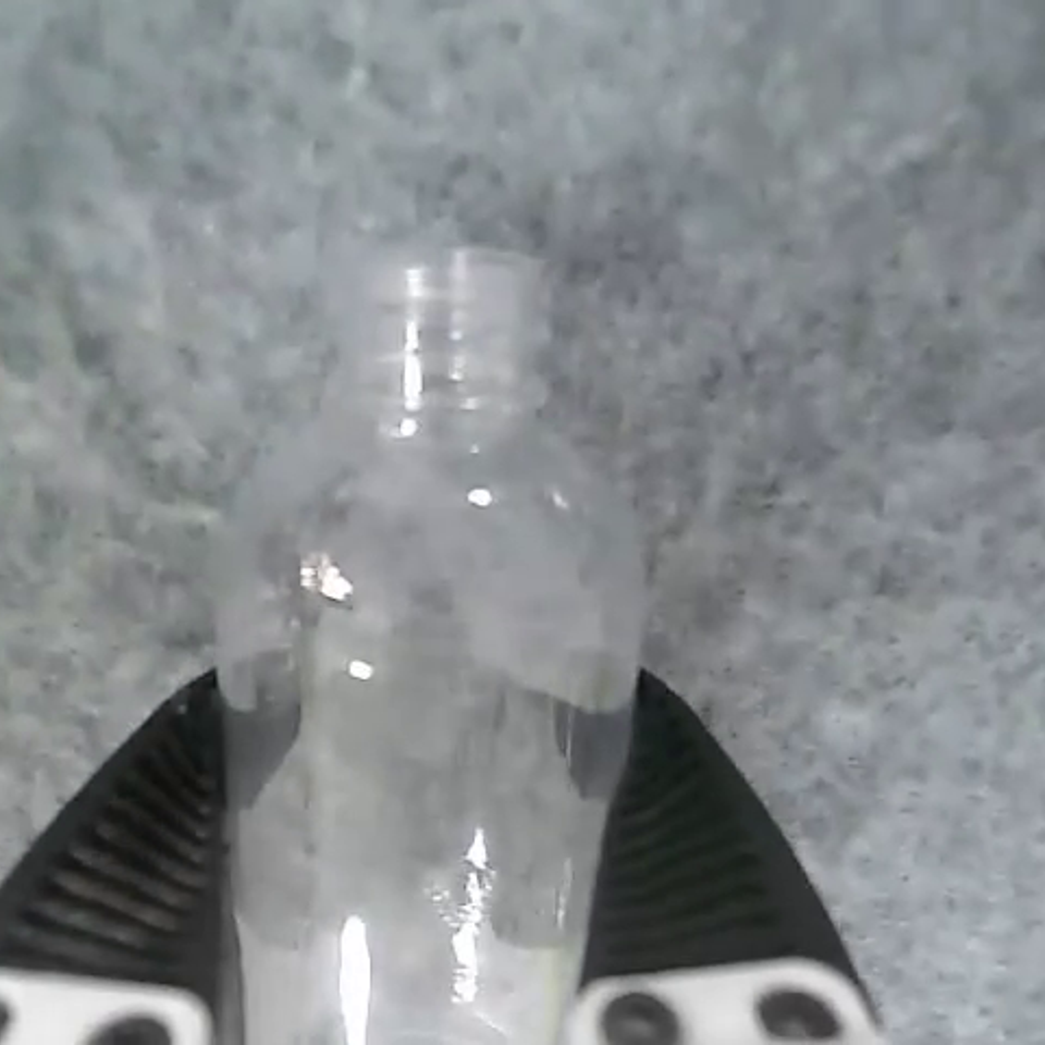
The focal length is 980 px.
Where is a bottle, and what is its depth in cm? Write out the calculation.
Pixel: (429, 608)
Edge pixels: (218, 646), (638, 646)
Size in pixels = 638 - 218 = 420 px
Physical size ≈ 5.1 cm
Depth = focal length · physical size / size in pixels = 980 · 5.1 / 420 = 11.9 cm
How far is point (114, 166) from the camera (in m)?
0.106
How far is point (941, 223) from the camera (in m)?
0.109
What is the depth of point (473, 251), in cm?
10.9
